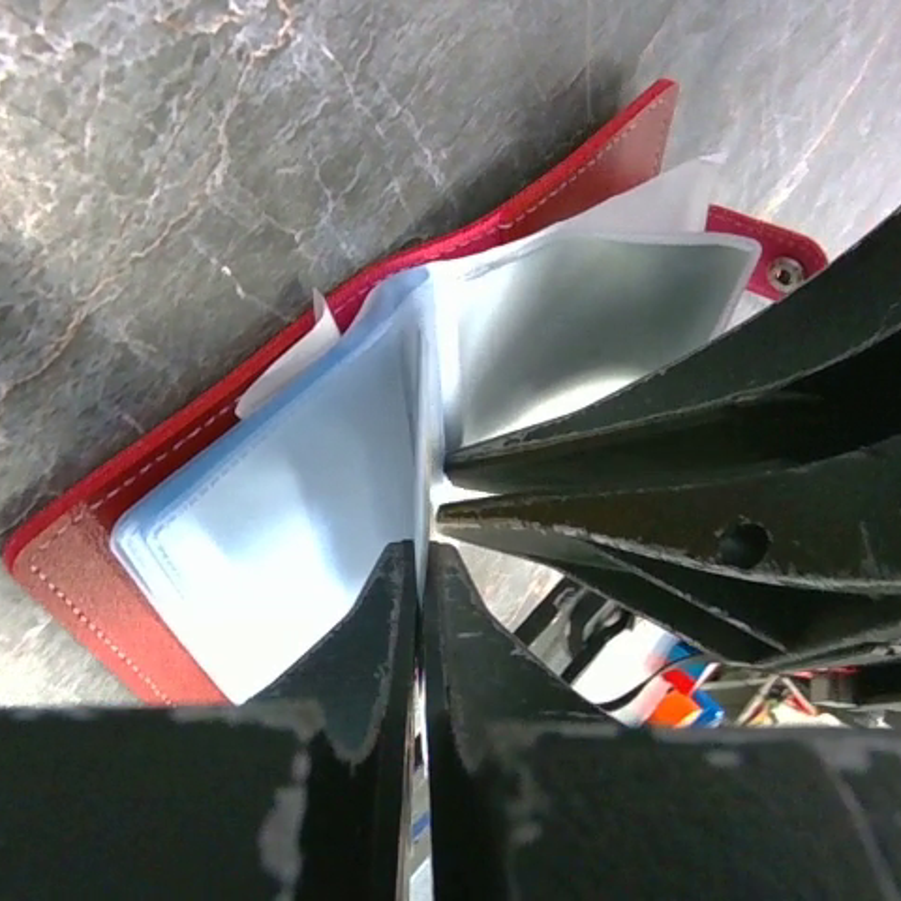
Q1. gripper has to go left to reach the red card holder at (62, 564)? Reply YES or NO.
A1. YES

